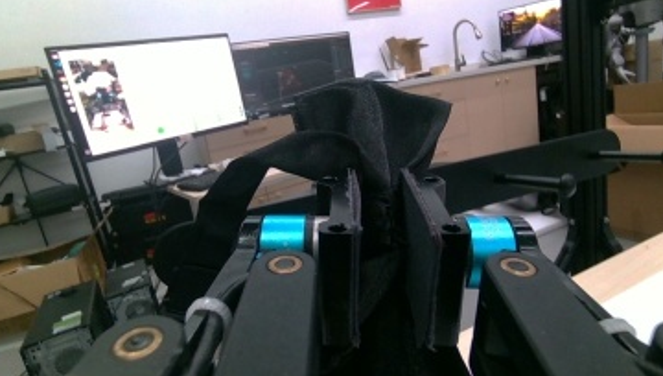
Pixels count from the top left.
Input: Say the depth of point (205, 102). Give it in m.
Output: About 1.525m.
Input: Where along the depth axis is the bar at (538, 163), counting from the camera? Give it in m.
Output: About 0.197m.
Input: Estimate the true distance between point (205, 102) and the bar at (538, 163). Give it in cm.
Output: About 148.4cm.
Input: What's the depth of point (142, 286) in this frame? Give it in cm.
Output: About 139.1cm.
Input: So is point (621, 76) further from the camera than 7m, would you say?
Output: No.
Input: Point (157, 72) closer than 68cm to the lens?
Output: No.
